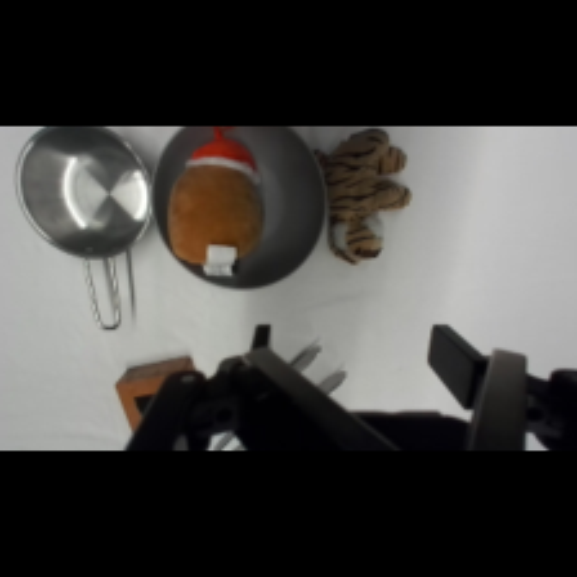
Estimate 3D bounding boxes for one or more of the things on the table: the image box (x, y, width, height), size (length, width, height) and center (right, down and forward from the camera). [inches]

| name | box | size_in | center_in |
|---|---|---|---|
| tiger plush toy | [317, 129, 95, 136] | [5.2, 4.0, 2.8] | [3.6, -3.9, 13.7] |

